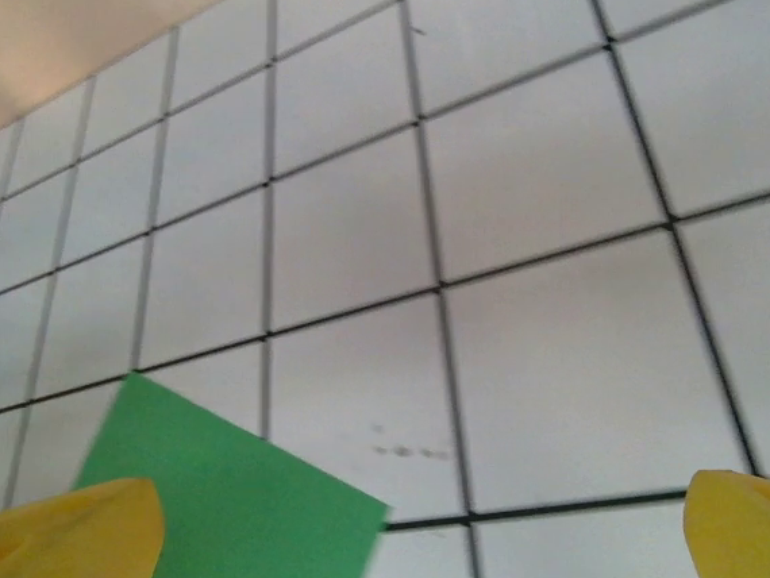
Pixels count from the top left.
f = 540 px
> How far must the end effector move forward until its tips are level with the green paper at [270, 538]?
101 millimetres
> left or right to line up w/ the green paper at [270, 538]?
left
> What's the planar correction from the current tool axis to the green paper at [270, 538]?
65 millimetres to the left, 130 millimetres down
